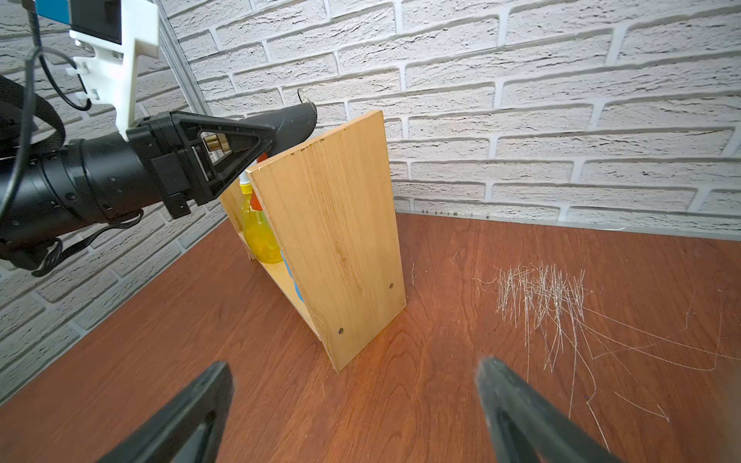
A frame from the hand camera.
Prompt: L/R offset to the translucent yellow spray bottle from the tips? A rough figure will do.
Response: Left: 18 cm.

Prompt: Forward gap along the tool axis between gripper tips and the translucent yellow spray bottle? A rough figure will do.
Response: Roughly 33 cm.

